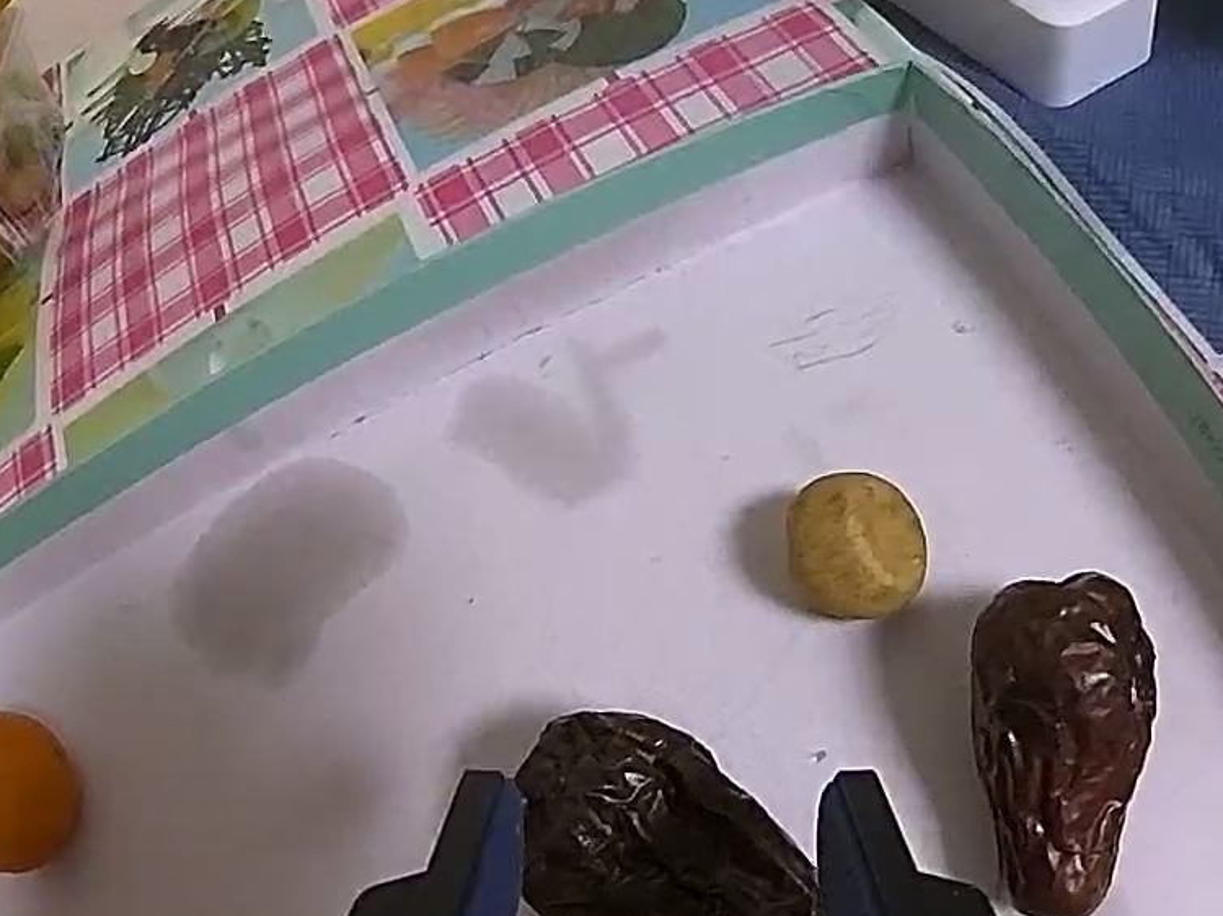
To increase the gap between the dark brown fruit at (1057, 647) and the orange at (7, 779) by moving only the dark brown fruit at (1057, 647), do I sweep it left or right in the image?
right
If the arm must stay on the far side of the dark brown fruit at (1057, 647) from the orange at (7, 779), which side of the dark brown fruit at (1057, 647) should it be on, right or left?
right
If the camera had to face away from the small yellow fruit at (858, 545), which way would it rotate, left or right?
left
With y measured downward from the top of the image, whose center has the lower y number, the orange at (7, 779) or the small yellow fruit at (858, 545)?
the small yellow fruit
